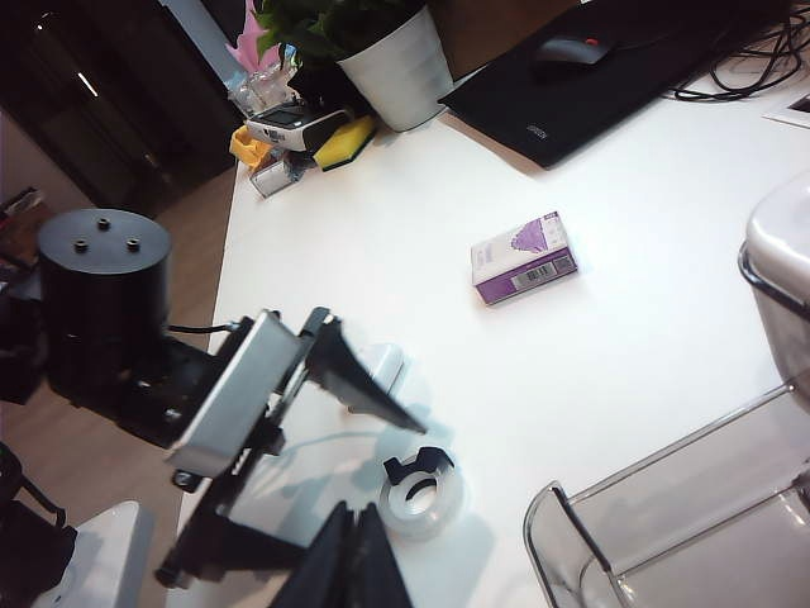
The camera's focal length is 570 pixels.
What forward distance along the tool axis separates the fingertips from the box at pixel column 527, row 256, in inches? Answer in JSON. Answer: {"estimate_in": 12.2}
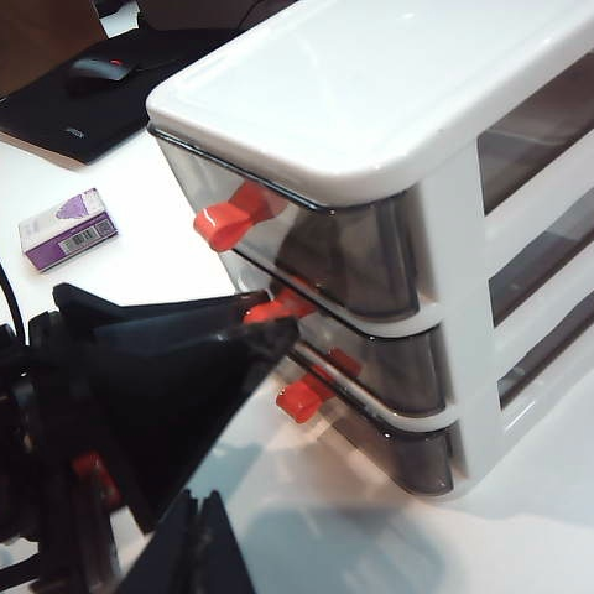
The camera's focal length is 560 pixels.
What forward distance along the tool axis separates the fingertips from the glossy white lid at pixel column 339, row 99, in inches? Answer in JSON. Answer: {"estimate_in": 4.5}
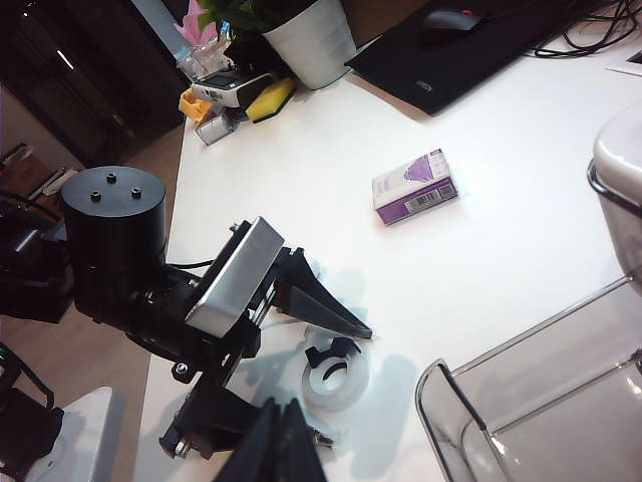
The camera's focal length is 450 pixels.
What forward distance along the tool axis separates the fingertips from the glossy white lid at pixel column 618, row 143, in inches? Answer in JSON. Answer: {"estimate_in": 2.6}
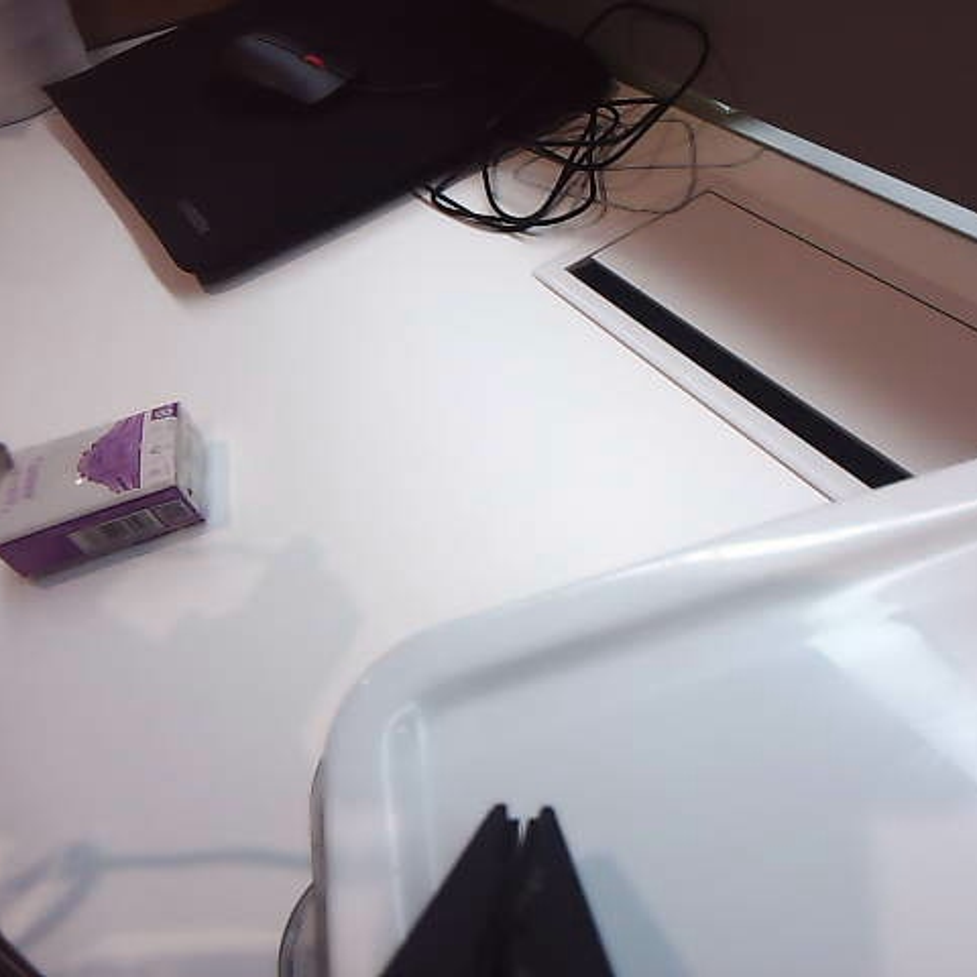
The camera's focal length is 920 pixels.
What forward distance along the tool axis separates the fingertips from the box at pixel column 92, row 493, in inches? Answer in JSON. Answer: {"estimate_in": 9.2}
